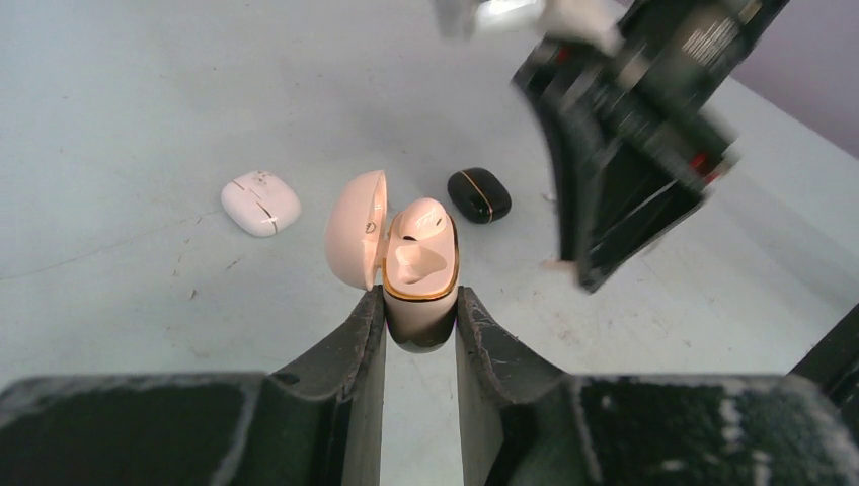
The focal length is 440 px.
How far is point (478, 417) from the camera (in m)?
0.081
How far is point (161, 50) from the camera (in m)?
0.425
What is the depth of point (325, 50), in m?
0.480
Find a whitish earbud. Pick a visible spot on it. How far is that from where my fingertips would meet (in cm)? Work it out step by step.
Where the fingertips would meet: at (425, 295), depth ≈ 14.9 cm
Whitish earbud: at (421, 218), depth ≈ 14.0 cm
Forward = object depth - fingertip depth = 14.0 - 14.9 = -0.9 cm
Right of the fingertips ≈ -0.1 cm
Down from the fingertips ≈ -2.6 cm
Distance = √(forward² + right² + down²) = √((-0.9)² + (-0.1)² + (-2.6)²) = 2.8 cm
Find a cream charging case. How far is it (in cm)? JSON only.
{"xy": [368, 248], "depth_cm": 11.9}
